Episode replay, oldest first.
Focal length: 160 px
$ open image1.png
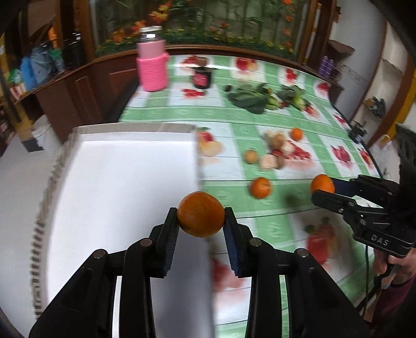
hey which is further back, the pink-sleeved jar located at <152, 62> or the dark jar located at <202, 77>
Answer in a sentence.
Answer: Depth comparison of the pink-sleeved jar located at <152, 62> and the dark jar located at <202, 77>: the farther is the dark jar.
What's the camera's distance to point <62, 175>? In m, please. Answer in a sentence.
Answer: The camera is separated from point <62, 175> by 0.187 metres.
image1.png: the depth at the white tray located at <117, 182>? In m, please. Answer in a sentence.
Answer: The image puts the white tray located at <117, 182> at a depth of 0.212 metres.
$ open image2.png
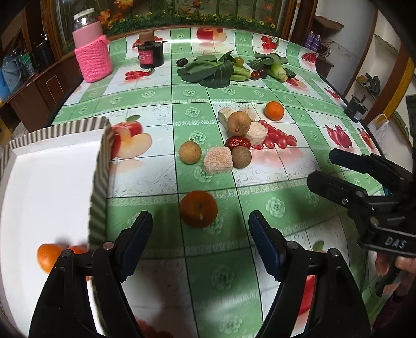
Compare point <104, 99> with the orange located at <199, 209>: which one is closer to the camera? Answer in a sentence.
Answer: Of point <104, 99> and the orange located at <199, 209>, the shallower in depth is the orange located at <199, 209>.
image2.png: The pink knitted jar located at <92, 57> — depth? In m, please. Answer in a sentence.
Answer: The pink knitted jar located at <92, 57> appears at a camera distance of 0.219 metres.
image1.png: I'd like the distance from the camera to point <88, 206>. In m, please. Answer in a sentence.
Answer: The camera sees point <88, 206> at a depth of 0.183 metres.
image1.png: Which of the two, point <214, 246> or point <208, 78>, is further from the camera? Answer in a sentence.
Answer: Of point <214, 246> and point <208, 78>, the one with the larger depth is point <208, 78>.
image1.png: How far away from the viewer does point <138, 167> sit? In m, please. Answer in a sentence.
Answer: The estimated depth of point <138, 167> from the camera is 0.233 metres.
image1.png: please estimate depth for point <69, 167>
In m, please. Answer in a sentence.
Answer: Measured from the camera, point <69, 167> is 0.206 metres away.
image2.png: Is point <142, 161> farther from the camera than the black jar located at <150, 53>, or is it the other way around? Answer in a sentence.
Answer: Between the black jar located at <150, 53> and point <142, 161>, the one that lies farther from the camera is the black jar located at <150, 53>.
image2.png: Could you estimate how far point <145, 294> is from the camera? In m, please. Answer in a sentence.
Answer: From where the picture was taken, point <145, 294> is about 0.100 metres away.
